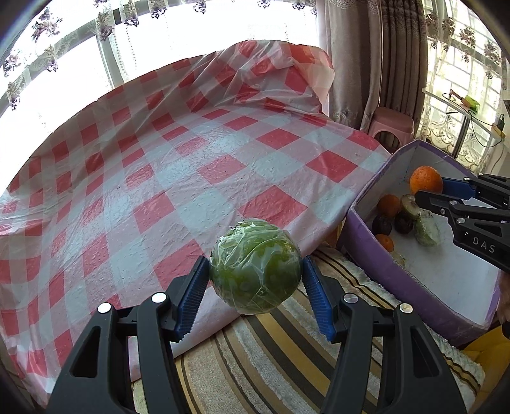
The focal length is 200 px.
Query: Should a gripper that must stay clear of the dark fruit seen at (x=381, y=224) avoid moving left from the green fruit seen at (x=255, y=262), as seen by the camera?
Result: no
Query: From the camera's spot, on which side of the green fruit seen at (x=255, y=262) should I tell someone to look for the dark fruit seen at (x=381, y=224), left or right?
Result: right
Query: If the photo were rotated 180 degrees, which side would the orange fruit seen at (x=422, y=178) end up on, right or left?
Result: left
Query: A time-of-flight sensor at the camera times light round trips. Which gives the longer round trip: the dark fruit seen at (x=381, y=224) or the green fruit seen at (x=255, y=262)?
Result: the dark fruit
